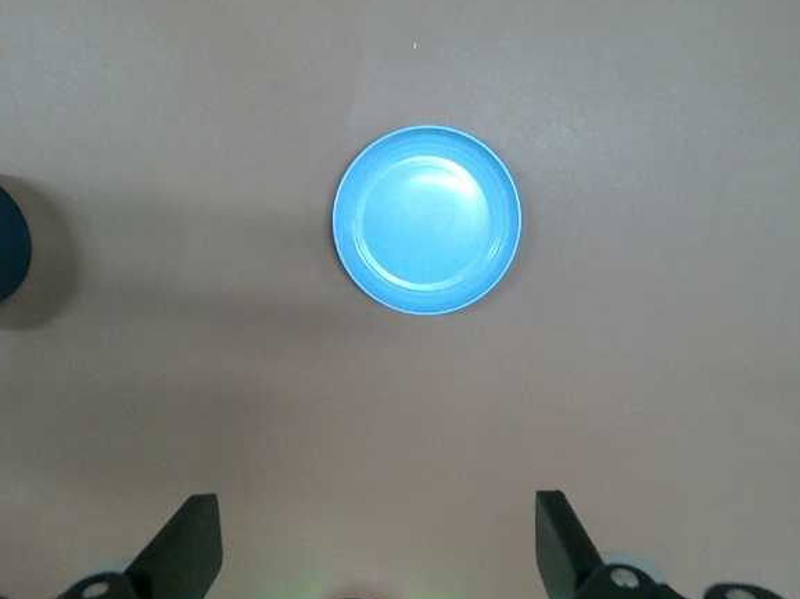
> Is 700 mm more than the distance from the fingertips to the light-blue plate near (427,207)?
Yes.
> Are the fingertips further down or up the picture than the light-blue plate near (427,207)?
Down.
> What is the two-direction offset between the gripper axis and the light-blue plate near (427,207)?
30 mm to the right and 116 mm up.
